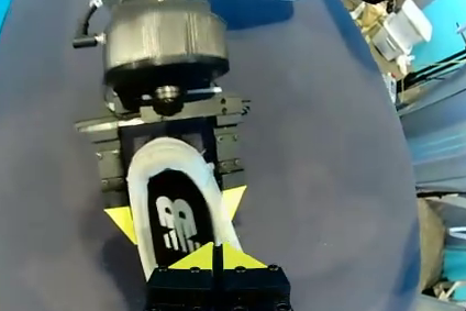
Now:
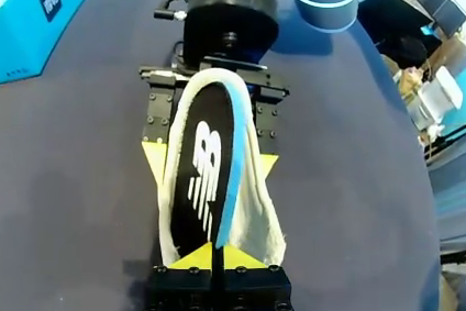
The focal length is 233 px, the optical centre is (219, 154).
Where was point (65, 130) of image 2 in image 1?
[27, 184]
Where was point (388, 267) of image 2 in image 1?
[368, 242]
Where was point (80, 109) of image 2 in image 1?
[33, 156]
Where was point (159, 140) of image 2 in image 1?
[121, 204]
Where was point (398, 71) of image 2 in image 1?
[361, 4]
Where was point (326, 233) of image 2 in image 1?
[304, 228]
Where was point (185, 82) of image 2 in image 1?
[128, 131]
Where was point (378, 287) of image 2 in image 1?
[359, 262]
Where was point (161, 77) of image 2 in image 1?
[100, 132]
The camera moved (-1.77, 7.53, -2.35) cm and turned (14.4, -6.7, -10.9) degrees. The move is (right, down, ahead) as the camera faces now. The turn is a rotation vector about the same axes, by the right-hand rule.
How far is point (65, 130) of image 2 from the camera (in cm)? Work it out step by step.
In image 1: (27, 184)
Lens distortion: too large to triangulate
Estimated depth ≈ 23.7 cm
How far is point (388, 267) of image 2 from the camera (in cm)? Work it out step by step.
In image 1: (368, 242)
Lens distortion: too large to triangulate
Estimated depth ≈ 21.8 cm
